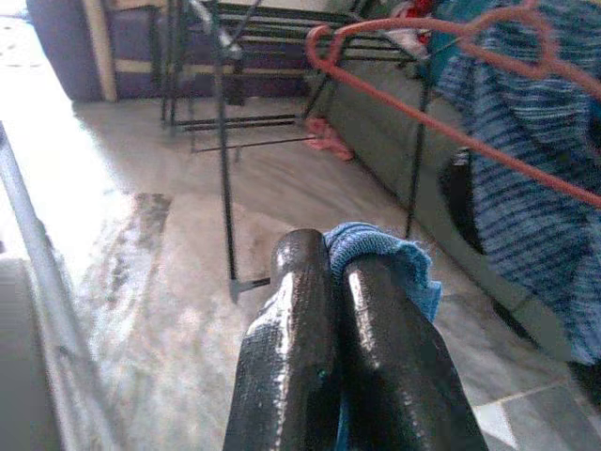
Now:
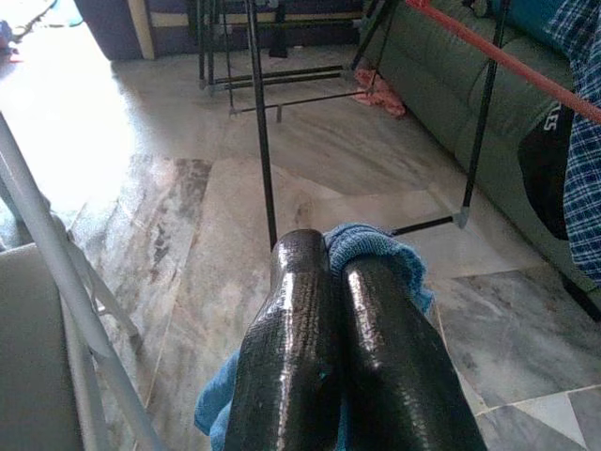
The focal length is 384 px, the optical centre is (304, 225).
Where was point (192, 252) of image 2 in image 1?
[150, 280]
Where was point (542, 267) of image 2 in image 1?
[474, 292]
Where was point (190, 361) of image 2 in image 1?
[146, 386]
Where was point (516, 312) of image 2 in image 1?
[454, 331]
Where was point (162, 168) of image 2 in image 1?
[122, 202]
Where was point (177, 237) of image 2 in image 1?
[135, 266]
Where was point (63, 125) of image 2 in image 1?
[19, 158]
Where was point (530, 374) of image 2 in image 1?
[468, 386]
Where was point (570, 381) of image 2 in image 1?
[501, 391]
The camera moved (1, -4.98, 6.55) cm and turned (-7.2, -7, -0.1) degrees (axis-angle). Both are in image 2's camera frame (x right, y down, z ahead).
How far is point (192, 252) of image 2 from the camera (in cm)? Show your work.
In image 1: (150, 280)
Lens distortion: small
Corrected for the turn = (150, 280) rotated by (7.2, 7, 0.1) degrees = (203, 230)
Shift in y = 230 − 252 = -22 px
Pixels from centre = 230 − 225 = 5 px
Depth = (focal length × move down − pixels from centre × move ahead) ÷ shift = (384 × (-4.98) − 5 × 6.55) ÷ (-22) = (-1912.32 − 32.75) ÷ (-22) = -1945.07 ÷ (-22) = 88.4 cm
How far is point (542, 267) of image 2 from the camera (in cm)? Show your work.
In image 1: (474, 292)
Lens distortion: small
Corrected for the turn = (474, 292) rotated by (7.2, 7, 0.1) degrees = (531, 246)
Shift in y = 246 − 267 = -21 px
Pixels from centre = 246 − 225 = 21 px
Depth = (focal length × move down − pixels from centre × move ahead) ÷ shift = (384 × (-4.98) − 21 × 6.55) ÷ (-21) = (-1912.32 − 137.55) ÷ (-21) = -2049.87 ÷ (-21) = 97.6 cm
